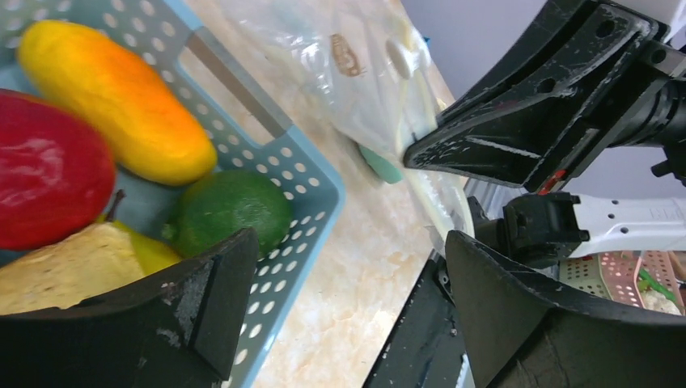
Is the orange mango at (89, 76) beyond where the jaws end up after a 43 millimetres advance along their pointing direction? Yes
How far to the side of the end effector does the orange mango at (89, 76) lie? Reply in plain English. Seen from the wrist camera, the orange mango at (89, 76) is offset from the fingertips by 14.0 centimetres left.
